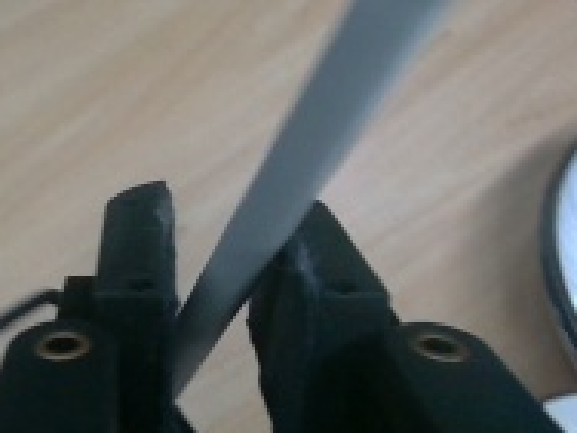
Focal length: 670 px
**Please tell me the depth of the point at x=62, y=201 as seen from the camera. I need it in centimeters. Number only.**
29.8

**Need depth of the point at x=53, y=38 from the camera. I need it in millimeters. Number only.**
347

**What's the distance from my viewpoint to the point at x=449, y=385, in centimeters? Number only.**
7.0

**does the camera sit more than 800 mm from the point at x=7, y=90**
no

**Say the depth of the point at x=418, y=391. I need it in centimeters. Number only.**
6.8

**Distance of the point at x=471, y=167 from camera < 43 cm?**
yes

